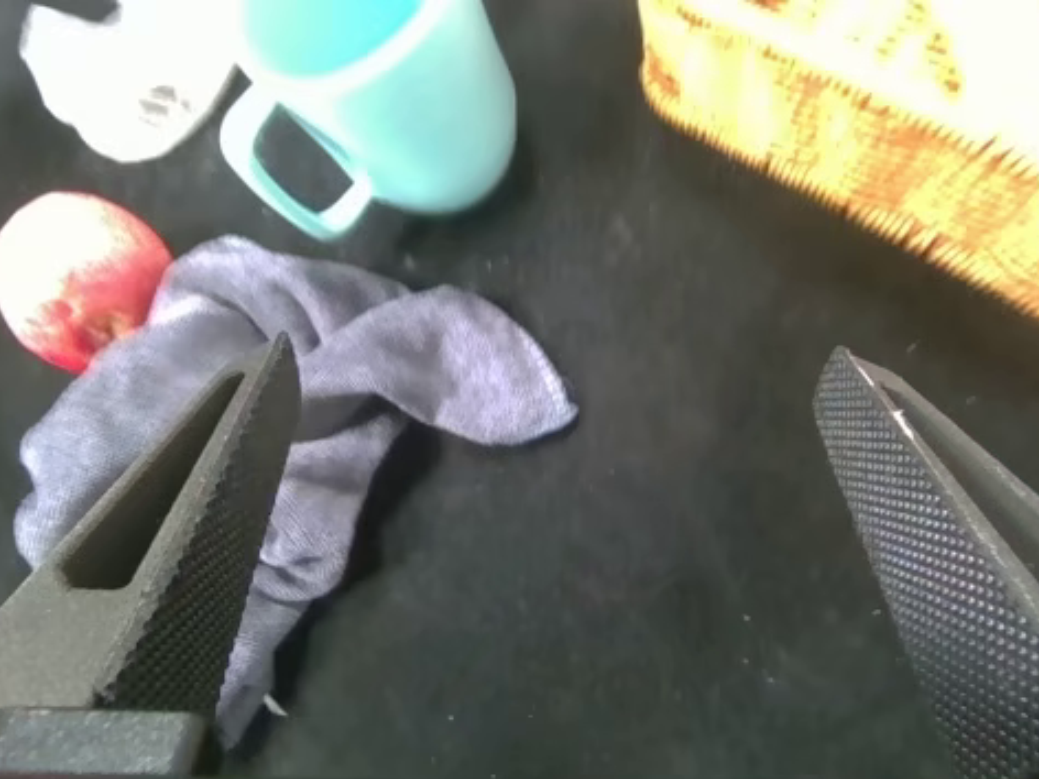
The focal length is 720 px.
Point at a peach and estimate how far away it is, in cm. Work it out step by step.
Location: (73, 276)
Endpoints: (14, 332), (132, 214)
Size in pixels = √((132 - 14)² + (332 - 214)²) = 167 px
Physical size ≈ 6.6 cm
Distance from the camera = focal length · physical size / size in pixels = 720 · 6.6 / 167 = 28.5 cm
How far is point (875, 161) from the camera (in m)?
0.220
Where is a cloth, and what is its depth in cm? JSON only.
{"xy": [333, 397], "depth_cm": 25.6}
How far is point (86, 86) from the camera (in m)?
0.349
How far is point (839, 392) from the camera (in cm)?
11.6
